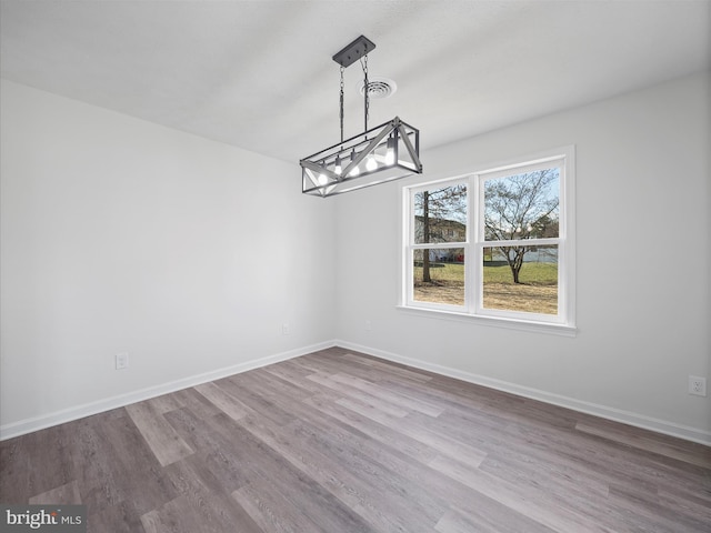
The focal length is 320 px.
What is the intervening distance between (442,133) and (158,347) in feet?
11.4

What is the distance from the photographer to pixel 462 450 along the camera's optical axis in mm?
2162

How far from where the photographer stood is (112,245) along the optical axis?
2.76 meters

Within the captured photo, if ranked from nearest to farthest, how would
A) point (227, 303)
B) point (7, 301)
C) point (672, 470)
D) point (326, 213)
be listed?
point (672, 470) → point (7, 301) → point (227, 303) → point (326, 213)

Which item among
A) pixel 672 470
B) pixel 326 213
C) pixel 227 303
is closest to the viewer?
pixel 672 470

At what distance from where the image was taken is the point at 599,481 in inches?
72.7

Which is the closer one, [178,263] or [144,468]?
[144,468]

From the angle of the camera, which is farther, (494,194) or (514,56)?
(494,194)

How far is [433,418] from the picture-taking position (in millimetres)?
2600

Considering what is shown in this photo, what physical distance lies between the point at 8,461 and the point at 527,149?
4549 millimetres

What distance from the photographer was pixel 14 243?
2.34 meters

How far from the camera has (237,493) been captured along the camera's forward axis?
1765 millimetres

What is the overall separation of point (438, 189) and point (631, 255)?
1925mm

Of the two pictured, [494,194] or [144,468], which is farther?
[494,194]

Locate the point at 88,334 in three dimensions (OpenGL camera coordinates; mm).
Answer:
(-2209, -565, -2650)

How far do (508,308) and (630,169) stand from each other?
1.51 metres

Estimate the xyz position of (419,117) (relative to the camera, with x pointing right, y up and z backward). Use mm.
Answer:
(571, 1335, -2865)

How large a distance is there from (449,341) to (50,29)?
390 centimetres

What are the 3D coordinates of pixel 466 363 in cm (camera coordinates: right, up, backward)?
(116, -102, -338)

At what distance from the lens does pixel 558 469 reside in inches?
77.1

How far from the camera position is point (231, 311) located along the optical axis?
3580mm

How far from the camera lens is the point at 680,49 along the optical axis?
1980 mm

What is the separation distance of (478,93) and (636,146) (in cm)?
127
